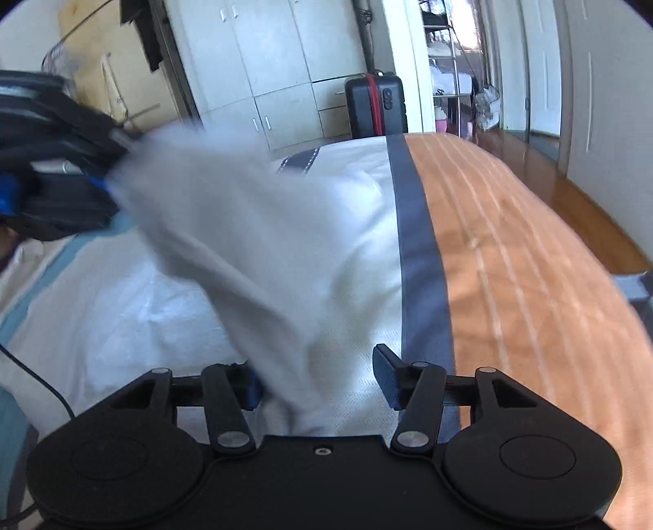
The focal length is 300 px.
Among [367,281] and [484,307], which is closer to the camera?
[484,307]

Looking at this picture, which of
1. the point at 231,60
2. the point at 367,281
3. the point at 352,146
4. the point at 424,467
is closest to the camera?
the point at 424,467

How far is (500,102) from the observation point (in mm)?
1788

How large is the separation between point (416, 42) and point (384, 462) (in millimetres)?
1392

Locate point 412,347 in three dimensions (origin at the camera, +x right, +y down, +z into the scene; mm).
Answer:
(58, 40, 186)

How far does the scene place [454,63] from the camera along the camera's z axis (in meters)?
1.089

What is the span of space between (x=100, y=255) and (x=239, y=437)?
1.620ft

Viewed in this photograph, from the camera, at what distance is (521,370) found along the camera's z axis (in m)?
0.154

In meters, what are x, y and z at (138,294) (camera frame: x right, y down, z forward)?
(-0.202, 0.011, 0.293)

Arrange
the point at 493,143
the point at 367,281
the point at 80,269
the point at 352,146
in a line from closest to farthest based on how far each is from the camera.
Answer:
the point at 367,281
the point at 80,269
the point at 352,146
the point at 493,143

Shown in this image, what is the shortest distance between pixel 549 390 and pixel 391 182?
0.296m

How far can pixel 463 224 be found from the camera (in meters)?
0.270

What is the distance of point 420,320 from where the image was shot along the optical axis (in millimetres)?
201

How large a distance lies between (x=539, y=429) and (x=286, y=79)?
1961 mm

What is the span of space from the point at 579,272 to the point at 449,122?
1.682m

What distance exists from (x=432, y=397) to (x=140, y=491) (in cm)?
7.1

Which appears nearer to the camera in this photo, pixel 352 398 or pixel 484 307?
pixel 352 398

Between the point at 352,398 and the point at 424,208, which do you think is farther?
the point at 424,208

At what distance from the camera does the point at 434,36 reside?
0.995 metres

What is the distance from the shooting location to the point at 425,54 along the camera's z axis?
940mm

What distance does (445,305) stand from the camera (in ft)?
0.676

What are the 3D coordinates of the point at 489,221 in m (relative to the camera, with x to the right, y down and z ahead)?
(0.167, -0.063, 0.267)

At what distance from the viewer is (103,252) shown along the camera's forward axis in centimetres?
40.7
